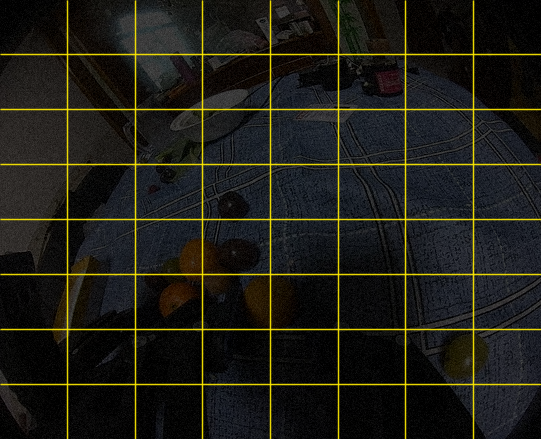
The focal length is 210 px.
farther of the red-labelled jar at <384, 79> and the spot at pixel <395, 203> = the red-labelled jar at <384, 79>
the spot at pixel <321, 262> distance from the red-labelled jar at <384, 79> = 27 cm
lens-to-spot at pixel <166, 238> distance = 22 cm
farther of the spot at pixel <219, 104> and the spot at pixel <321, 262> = the spot at pixel <219, 104>
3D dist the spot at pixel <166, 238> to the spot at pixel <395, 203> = 23 cm
